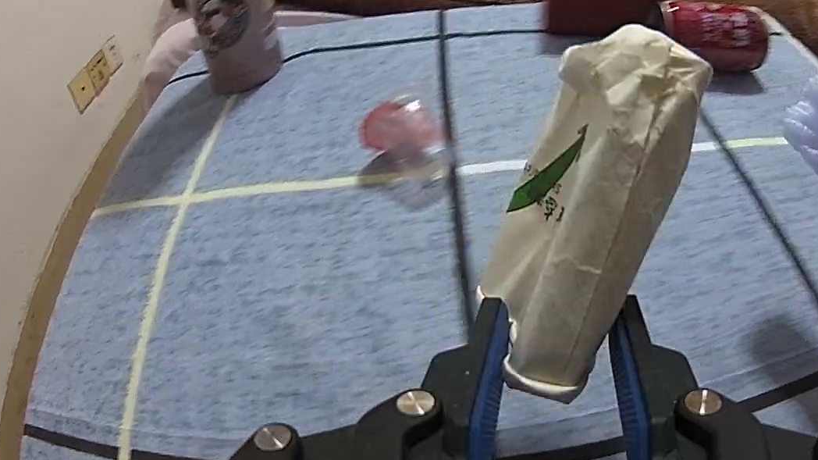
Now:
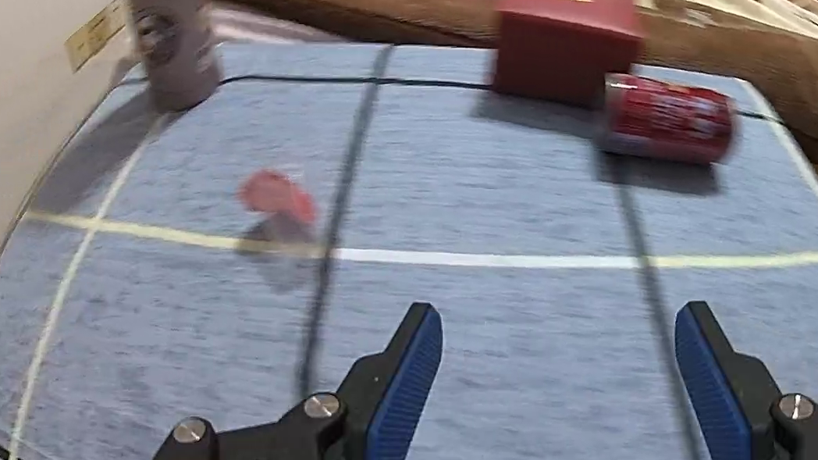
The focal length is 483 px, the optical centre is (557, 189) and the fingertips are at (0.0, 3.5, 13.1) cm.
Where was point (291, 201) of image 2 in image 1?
[413, 128]
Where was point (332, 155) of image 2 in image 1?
[427, 97]
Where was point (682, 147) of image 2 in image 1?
[729, 55]
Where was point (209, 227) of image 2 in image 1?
[322, 173]
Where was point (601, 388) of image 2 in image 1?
[723, 239]
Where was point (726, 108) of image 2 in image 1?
[757, 20]
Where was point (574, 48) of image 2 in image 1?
out of view
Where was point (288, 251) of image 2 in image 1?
[412, 176]
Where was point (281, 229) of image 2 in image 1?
[399, 161]
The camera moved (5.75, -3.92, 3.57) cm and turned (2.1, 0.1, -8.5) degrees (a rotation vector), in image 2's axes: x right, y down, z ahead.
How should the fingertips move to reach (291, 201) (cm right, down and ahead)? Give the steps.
Match in image 1: (413, 128)
Lens distortion: too large to triangulate
Depth by eye ≈ 20.0 cm
Right of the camera ≈ -12.4 cm
Down from the camera ≈ 0.6 cm
Offset = (right, down, depth) - fingertips = (-12.4, 0.6, 20.0) - (0.0, 3.5, 13.1) = (-12.4, -2.9, 6.9) cm
Would the fingertips close on that exact spot? no
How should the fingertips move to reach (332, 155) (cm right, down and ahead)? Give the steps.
Match in image 1: (427, 97)
Lens distortion: too large to triangulate
Depth by eye ≈ 26.2 cm
Right of the camera ≈ -13.3 cm
Down from the camera ≈ -2.0 cm
Offset = (right, down, depth) - fingertips = (-13.3, -2.0, 26.2) - (0.0, 3.5, 13.1) = (-13.3, -5.5, 13.1) cm
Would the fingertips close on that exact spot? no
